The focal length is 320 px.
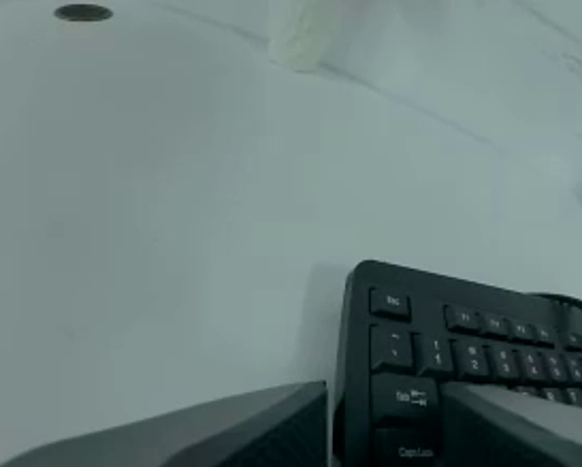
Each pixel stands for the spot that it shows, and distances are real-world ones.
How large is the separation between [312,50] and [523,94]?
12.55 inches

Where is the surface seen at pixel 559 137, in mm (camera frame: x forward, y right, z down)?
(393, 432, -163)

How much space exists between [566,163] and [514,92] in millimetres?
182

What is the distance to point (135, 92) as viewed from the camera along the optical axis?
0.273 m

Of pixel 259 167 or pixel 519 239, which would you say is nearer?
pixel 259 167

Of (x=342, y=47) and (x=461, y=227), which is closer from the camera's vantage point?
(x=461, y=227)

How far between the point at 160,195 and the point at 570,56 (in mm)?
540

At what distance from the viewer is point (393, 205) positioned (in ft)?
0.874

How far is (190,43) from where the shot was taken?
35.6cm

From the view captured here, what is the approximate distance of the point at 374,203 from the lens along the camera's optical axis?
0.860ft

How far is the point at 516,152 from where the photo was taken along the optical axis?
43.1 centimetres

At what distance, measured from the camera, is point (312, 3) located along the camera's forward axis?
1.026ft

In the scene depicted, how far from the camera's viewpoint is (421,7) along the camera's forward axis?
0.338 metres

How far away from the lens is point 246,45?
0.392m

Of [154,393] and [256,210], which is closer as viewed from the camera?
[154,393]

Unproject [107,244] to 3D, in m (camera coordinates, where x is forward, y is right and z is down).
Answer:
(0.181, -0.103, 0.006)

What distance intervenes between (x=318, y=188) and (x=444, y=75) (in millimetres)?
296

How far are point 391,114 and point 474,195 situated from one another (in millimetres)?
153

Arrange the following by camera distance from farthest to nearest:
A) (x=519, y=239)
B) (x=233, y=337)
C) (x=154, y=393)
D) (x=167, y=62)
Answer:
(x=167, y=62) > (x=519, y=239) > (x=233, y=337) > (x=154, y=393)

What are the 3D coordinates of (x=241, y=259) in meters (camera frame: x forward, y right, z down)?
(0.200, -0.030, 0.015)

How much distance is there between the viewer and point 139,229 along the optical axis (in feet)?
0.633

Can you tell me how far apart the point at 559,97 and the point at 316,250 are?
46.4 centimetres

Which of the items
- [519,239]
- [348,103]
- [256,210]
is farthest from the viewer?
[348,103]
